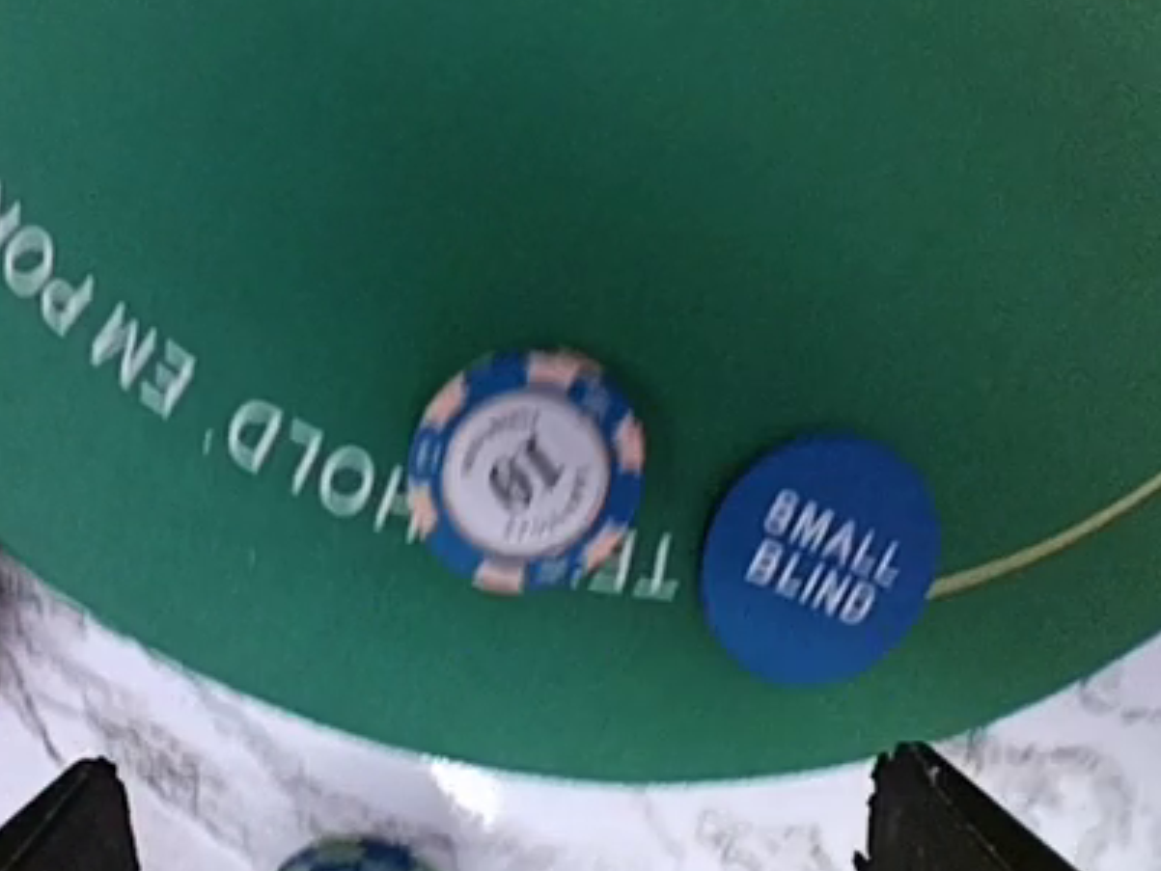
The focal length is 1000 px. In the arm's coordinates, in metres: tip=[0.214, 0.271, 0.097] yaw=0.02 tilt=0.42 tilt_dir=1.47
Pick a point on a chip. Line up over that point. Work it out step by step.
Chip: at (528, 452)
Going straight down, the gripper lands at: (478, 583)
Error right in the picture ~ 0.009 m
Error up in the picture ~ 0.026 m
Picture right, in the arm's axes = (cos(yaw), sin(yaw)) = (cos(0.02), sin(0.02)) = (1.000, 0.020)
Picture up, in the arm's axes = (-sin(yaw), cos(yaw)) = (-0.020, 1.000)
Move = error right * picture right + error up * picture up = 0.009 * (1.000, 0.020) + 0.026 * (-0.020, 1.000) = (0.008, 0.026) m
New position = tip + move = (0.214, 0.271) + (0.008, 0.026) = (0.222, 0.297) m
Distance to move = sqrt(0.008**2 + 0.026**2) = 0.027 m
Lined up already (within 0.02 m)? 0.027 >= 0.02, so no
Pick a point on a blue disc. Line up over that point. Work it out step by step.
Blue disc: at (823, 539)
Going straight down, the gripper lands at: (478, 583)
Error right in the picture ~ 0.064 m
Error up in the picture ~ 0.006 m
Picture right, in the arm's axes = (cos(yaw), sin(yaw)) = (cos(0.02), sin(0.02)) = (1.000, 0.020)
Picture up, in the arm's axes = (-sin(yaw), cos(yaw)) = (-0.020, 1.000)
Move = error right * picture right + error up * picture up = 0.064 * (1.000, 0.020) + 0.006 * (-0.020, 1.000) = (0.064, 0.007) m
New position = tip + move = (0.214, 0.271) + (0.064, 0.007) = (0.278, 0.278) m
Distance to move = sqrt(0.064**2 + 0.007**2) = 0.064 m
Lined up already (within 0.02 m)? 0.064 >= 0.02, so no
